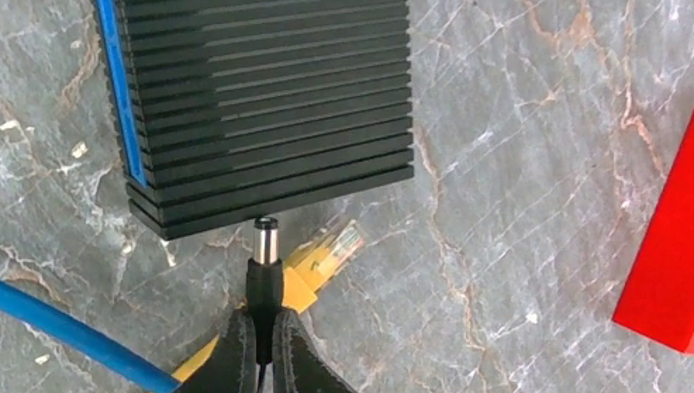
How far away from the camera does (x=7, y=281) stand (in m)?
0.133

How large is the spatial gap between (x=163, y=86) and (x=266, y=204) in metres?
0.033

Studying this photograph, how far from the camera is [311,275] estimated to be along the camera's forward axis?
0.166 m

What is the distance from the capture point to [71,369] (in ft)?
0.479

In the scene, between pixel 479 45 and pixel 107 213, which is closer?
pixel 107 213

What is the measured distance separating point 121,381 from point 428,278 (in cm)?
10.4

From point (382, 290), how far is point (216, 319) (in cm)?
5.7

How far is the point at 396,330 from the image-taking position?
0.671 ft

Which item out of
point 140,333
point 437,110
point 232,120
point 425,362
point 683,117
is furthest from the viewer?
point 683,117

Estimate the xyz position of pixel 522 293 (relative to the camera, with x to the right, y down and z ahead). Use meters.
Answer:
(0.065, 0.037, 0.235)

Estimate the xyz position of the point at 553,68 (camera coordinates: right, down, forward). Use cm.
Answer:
(6.7, -4.1, 21.3)

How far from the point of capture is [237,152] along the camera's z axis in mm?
126

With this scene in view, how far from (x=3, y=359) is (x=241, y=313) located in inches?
2.42

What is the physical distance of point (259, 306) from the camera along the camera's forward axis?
13.4 cm

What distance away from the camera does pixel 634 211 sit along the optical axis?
0.848ft

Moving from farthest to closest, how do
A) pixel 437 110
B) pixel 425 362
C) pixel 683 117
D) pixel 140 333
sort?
1. pixel 683 117
2. pixel 425 362
3. pixel 437 110
4. pixel 140 333

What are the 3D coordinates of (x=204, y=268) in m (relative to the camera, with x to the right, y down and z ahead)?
(-0.039, 0.019, 0.160)

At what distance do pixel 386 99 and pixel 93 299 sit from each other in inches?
3.41

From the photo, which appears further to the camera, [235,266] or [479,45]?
[479,45]

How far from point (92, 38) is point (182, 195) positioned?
0.043m

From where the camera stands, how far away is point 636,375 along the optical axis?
296mm

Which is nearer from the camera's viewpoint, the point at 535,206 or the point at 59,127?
the point at 59,127

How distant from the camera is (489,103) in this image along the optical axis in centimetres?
20.1
